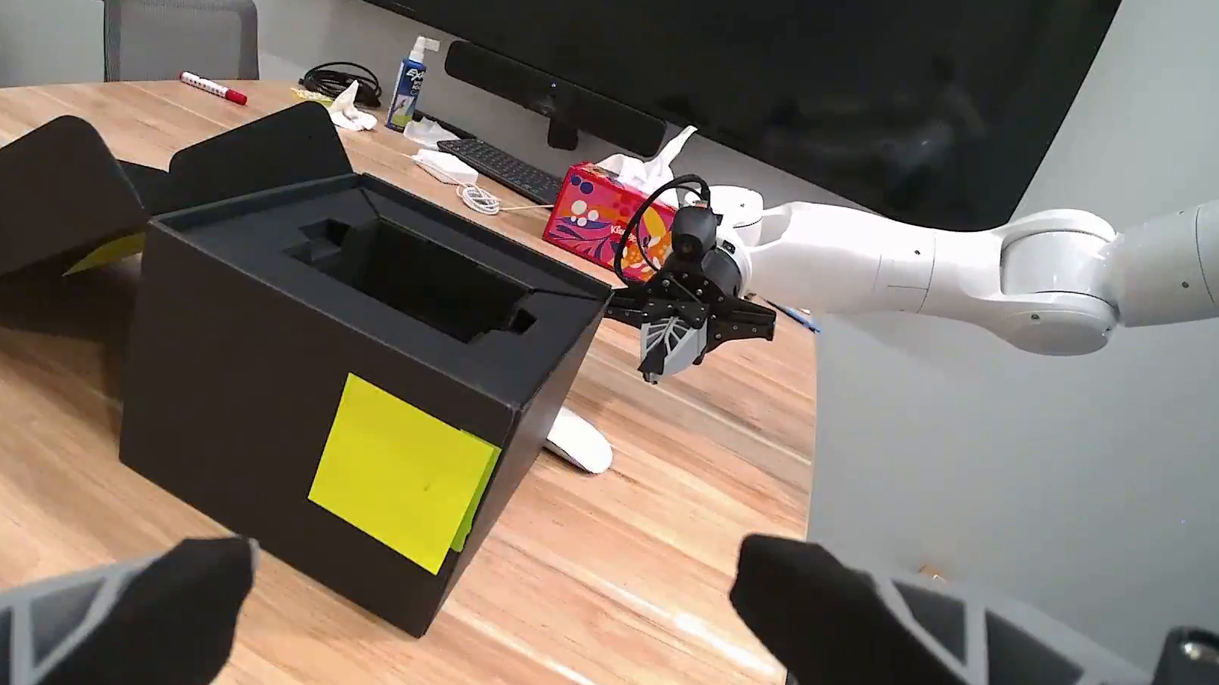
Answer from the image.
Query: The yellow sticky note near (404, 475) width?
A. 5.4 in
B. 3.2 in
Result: B.
